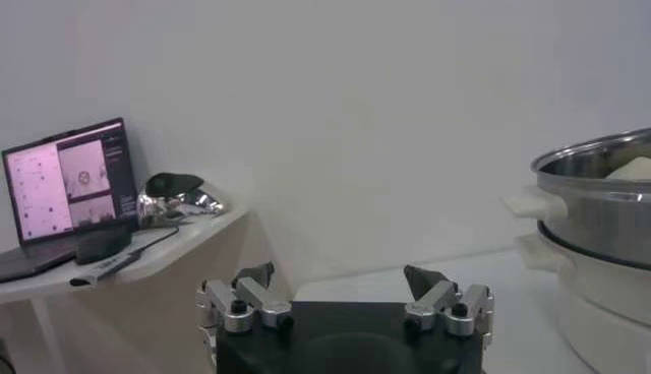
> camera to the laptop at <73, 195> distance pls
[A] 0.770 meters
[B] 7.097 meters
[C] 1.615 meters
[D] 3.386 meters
[A]
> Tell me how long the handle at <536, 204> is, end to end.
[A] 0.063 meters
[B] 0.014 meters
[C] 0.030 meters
[A]
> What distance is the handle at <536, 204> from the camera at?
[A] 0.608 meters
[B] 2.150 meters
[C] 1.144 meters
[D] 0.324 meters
[D]
